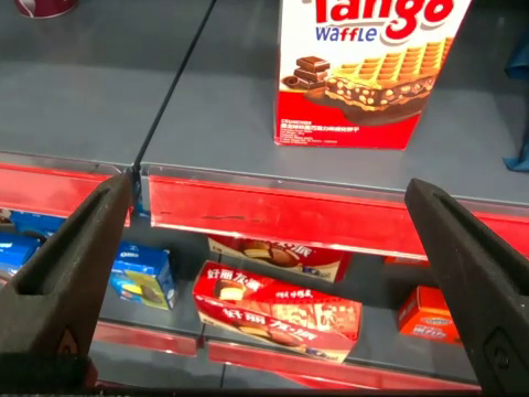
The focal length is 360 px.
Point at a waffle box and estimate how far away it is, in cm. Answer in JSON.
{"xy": [363, 51], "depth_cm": 21.1}
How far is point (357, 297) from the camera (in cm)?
60.7
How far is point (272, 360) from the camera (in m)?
0.572
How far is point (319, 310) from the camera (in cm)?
49.1
